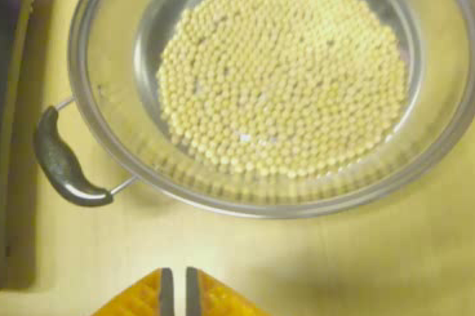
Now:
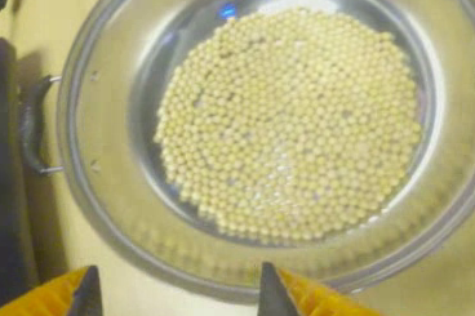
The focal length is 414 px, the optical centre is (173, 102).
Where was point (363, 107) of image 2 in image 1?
[351, 71]
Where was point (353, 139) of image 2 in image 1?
[333, 91]
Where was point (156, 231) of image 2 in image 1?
[139, 132]
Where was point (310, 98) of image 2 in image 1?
[302, 51]
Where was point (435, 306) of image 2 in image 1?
[385, 261]
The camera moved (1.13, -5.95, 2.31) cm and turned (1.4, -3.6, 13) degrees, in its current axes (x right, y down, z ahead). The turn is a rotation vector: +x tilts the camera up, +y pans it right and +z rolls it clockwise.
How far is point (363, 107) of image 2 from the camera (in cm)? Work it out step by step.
In image 1: (351, 71)
Lens distortion: too large to triangulate
Estimated depth ≈ 26.7 cm
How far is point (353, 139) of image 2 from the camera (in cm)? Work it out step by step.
In image 1: (333, 91)
Lens distortion: too large to triangulate
Estimated depth ≈ 26.2 cm
